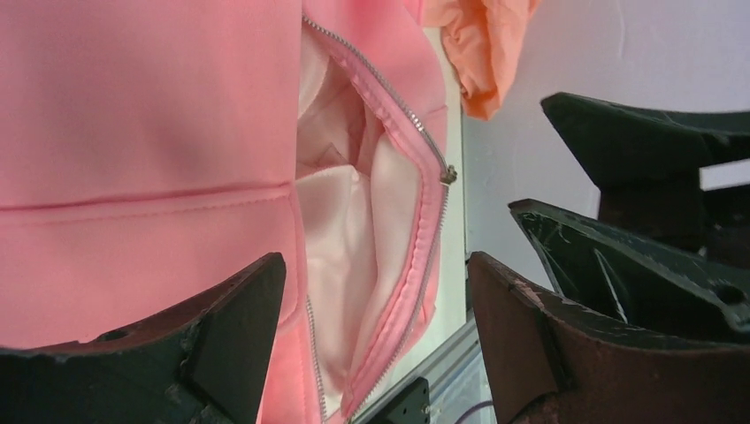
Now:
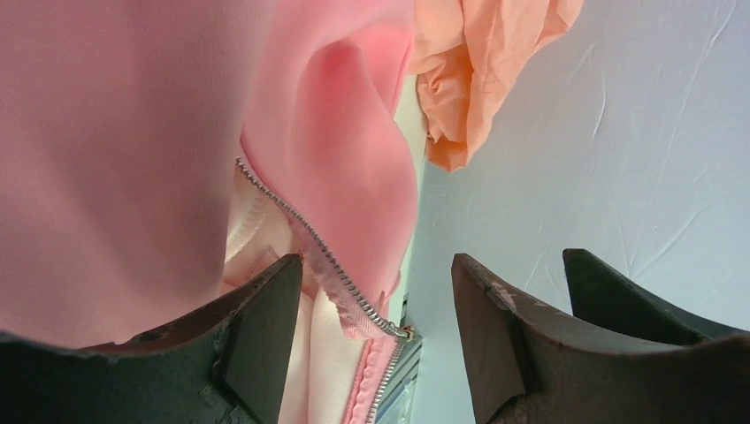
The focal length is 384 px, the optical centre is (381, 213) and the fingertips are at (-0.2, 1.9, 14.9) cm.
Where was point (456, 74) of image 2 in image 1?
[474, 21]
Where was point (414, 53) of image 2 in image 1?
[428, 1]
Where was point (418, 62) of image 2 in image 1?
[437, 12]
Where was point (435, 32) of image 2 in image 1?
out of view
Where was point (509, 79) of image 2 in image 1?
[522, 9]
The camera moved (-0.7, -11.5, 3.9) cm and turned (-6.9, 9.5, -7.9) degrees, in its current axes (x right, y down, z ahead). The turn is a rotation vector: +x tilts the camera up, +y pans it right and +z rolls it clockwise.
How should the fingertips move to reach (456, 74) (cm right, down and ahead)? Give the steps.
Match in image 1: (474, 21)
Lens distortion: small
Corrected for the turn = (474, 21) rotated by (6.9, -9.5, 7.9) degrees = (442, -22)
Shift in y = -22 - 74 = -96 px
Pixels from centre = -22 - 213 = -235 px
Depth = (focal length * move down - pixels from centre * move ahead) / shift = (384 * (-11.5) - (-235) * 3.9) / (-96) = (-4416 - (-916.5)) / (-96) = -3499.5 / (-96) = 36.5 cm
Right of the camera = (x - centre x) * depth / focal length = (456 - 381) * 36.5 / 384 = 7.1 cm
Down from the camera = (y - centre y) * depth / focal length = (74 - 213) * 36.5 / 384 = -13.2 cm
Offset = (right, down, depth) - fingertips = (7.1, -13.2, 36.5) - (-0.2, 1.9, 14.9) = (7.3, -15.1, 21.6) cm
Between the fingers? no
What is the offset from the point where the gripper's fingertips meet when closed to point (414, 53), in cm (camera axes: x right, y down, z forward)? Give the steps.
Match in image 1: (428, 1)
Lens distortion: small
Corrected for the turn = (428, 1) rotated by (6.9, -9.5, 7.9) degrees = (399, -56)
Shift in y = -56 - 53 = -109 px
Pixels from centre = -56 - 213 = -269 px
Depth = (focal length * move down - pixels from centre * move ahead) / shift = (384 * (-11.5) - (-269) * 3.9) / (-109) = (-4416 - (-1049.1)) / (-109) = -3366.9 / (-109) = 30.9 cm
Right of the camera = (x - centre x) * depth / focal length = (414 - 381) * 30.9 / 384 = 2.7 cm
Down from the camera = (y - centre y) * depth / focal length = (53 - 213) * 30.9 / 384 = -12.9 cm
Offset = (right, down, depth) - fingertips = (2.7, -12.9, 30.9) - (-0.2, 1.9, 14.9) = (2.9, -14.8, 16.0) cm
Between the fingers? no
